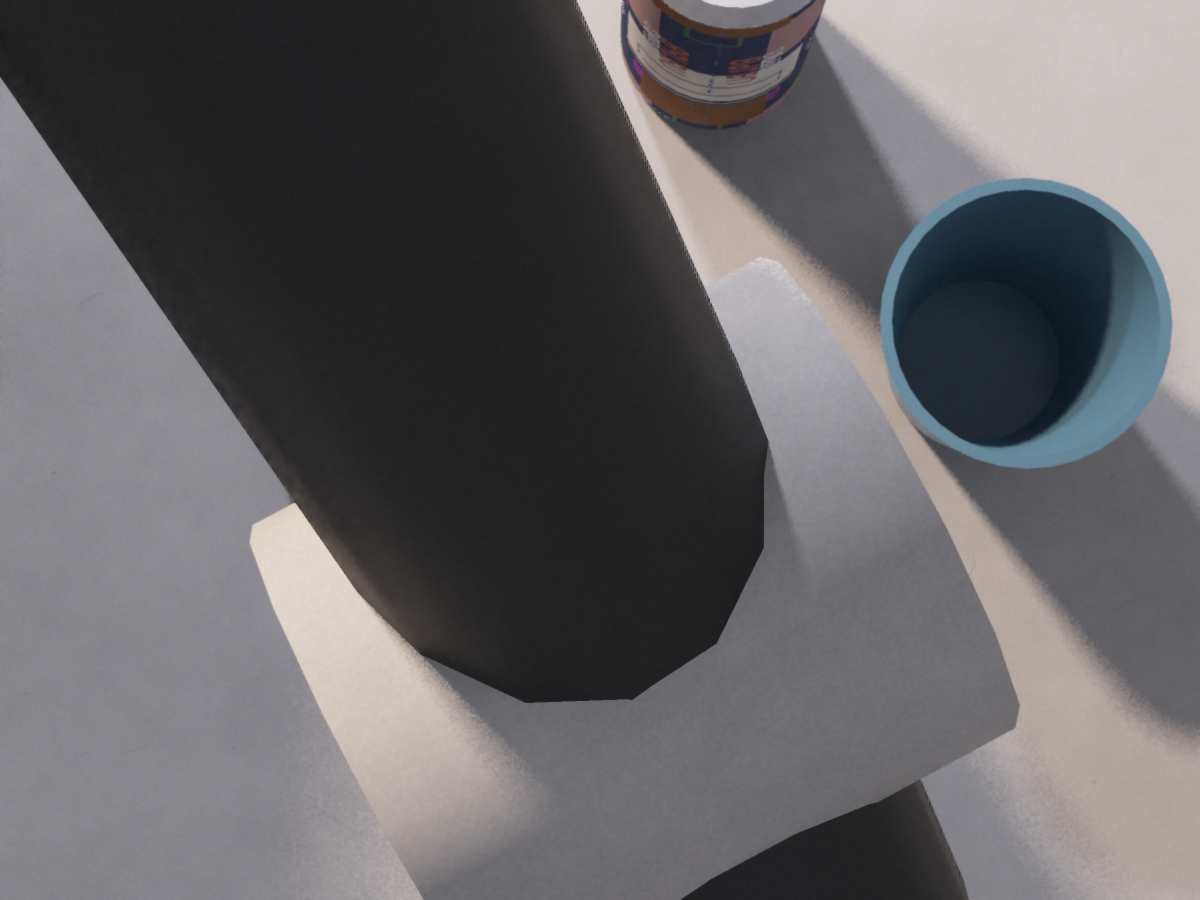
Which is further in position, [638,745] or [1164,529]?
[1164,529]

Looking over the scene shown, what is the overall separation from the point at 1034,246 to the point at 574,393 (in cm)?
44.2

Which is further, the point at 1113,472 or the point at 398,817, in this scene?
the point at 1113,472

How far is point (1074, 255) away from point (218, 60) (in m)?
0.491

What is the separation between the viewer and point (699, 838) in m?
0.371

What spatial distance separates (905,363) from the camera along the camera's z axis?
2.547 feet

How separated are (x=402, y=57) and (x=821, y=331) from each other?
4.31 inches

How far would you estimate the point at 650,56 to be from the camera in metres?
0.723

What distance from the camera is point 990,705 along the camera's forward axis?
1.233 ft

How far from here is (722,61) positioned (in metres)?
0.692

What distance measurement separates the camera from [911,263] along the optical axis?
706mm

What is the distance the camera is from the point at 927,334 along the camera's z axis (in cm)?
77.7

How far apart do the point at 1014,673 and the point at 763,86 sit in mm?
179

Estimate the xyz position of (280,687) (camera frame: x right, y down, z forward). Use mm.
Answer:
(-89, 66, 773)

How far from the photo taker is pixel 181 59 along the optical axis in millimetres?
265

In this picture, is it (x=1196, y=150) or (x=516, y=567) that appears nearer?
(x=516, y=567)

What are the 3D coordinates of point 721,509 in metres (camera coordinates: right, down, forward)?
(0.015, 0.007, 0.348)
